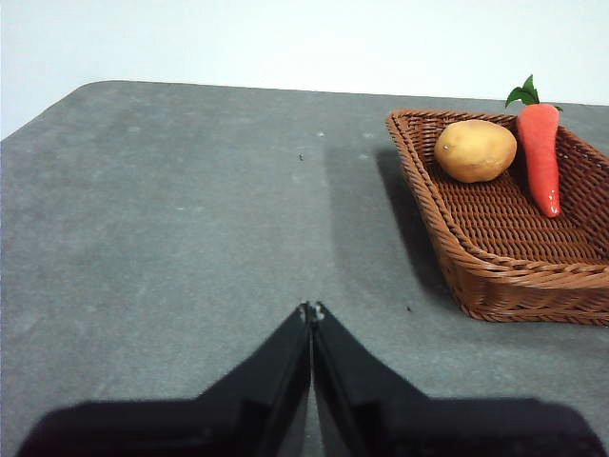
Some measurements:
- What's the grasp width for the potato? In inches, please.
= 3.1
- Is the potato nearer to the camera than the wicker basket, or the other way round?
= wicker basket
